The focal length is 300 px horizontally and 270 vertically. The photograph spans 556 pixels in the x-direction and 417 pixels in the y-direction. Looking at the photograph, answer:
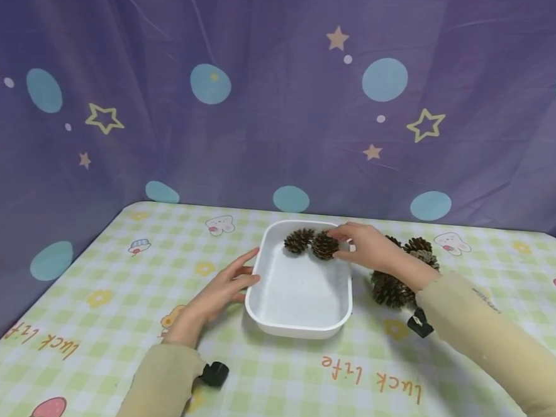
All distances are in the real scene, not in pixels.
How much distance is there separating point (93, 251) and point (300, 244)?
0.42 m

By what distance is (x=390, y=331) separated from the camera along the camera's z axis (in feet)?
1.55

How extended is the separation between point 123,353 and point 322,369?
296mm

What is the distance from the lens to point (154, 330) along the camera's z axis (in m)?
0.49

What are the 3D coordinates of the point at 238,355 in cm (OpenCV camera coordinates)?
(-5.8, 24.3, 44.9)

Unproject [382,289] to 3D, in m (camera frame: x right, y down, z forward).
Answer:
(0.172, 0.147, 0.482)

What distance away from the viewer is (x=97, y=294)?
1.814ft

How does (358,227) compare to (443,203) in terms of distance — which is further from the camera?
(443,203)

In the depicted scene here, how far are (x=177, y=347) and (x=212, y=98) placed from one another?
444 millimetres

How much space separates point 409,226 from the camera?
67.5 centimetres

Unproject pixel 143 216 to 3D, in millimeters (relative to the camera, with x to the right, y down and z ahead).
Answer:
(-310, 22, 715)

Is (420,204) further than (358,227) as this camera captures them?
Yes

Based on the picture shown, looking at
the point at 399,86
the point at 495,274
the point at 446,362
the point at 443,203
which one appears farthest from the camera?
the point at 443,203

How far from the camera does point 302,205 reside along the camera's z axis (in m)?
0.69

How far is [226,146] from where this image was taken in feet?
2.06

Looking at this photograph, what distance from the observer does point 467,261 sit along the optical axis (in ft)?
1.89

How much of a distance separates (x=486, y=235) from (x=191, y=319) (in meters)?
0.62

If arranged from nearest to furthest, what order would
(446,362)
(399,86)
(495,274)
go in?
(446,362), (399,86), (495,274)

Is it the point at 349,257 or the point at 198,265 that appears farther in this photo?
the point at 198,265

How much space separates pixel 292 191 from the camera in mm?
671

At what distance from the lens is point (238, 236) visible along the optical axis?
0.66 m

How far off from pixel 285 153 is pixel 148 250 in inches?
14.11

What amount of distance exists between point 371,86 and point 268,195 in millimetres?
330
